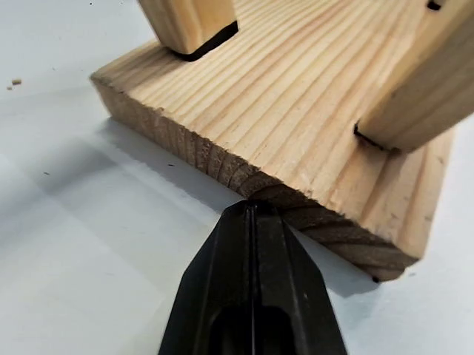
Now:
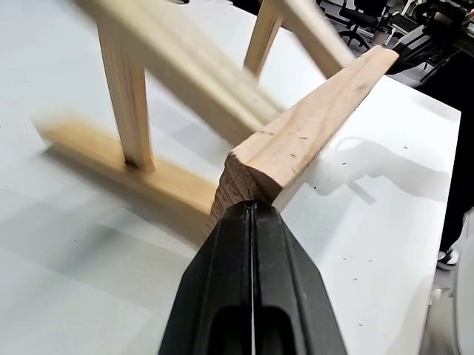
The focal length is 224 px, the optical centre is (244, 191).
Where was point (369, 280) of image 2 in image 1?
out of view
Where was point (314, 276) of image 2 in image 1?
on the gripper
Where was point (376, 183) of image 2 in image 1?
out of view
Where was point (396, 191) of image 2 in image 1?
out of view
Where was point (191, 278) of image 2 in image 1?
on the gripper
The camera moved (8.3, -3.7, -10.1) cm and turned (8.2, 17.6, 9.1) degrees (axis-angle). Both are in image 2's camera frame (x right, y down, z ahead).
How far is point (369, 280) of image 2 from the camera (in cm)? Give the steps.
In image 1: out of view, so can't triangulate
Depth ≈ 21.4 cm
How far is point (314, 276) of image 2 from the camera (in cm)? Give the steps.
In image 1: it moves with the camera, so can't triangulate
Depth ≈ 6.3 cm
